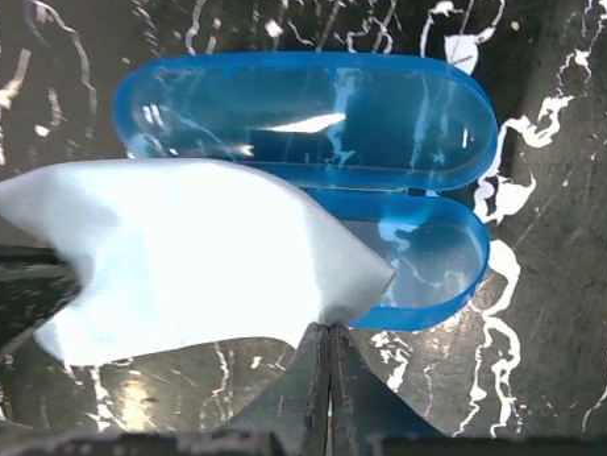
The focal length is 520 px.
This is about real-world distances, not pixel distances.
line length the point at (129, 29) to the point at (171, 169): 0.11 m
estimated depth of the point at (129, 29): 0.24 m
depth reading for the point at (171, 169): 0.17 m
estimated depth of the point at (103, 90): 0.26 m
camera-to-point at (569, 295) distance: 0.22 m
